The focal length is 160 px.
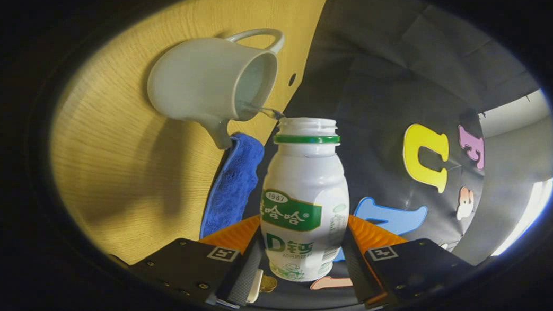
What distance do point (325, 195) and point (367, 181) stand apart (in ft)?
1.664

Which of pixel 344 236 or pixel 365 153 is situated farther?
pixel 365 153

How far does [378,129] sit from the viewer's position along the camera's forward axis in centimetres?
50.8

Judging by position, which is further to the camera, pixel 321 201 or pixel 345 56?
pixel 345 56

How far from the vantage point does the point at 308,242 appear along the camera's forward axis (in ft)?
0.286

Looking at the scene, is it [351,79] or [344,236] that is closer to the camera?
[344,236]

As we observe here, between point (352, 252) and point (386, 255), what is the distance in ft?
0.092

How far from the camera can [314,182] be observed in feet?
0.276

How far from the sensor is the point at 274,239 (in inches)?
3.81

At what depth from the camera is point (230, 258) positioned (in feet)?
0.212

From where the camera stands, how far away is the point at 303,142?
8.7cm

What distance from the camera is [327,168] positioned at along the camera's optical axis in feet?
0.289

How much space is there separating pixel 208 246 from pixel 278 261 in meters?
0.061

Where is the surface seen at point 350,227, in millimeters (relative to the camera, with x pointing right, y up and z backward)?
(55, -62, -100)

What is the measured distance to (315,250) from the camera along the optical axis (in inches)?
3.52

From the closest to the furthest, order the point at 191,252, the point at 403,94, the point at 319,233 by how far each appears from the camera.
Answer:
the point at 191,252 → the point at 319,233 → the point at 403,94

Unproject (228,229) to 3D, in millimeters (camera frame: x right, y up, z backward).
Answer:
(-38, -64, -107)

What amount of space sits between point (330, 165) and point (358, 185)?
0.490m

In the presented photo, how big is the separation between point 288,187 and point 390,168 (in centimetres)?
58.1

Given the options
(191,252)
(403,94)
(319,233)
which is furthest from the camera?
(403,94)

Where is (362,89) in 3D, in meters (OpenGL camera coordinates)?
(0.334, 0.307, -0.519)

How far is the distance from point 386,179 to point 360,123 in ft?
0.854

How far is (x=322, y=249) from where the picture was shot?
91mm
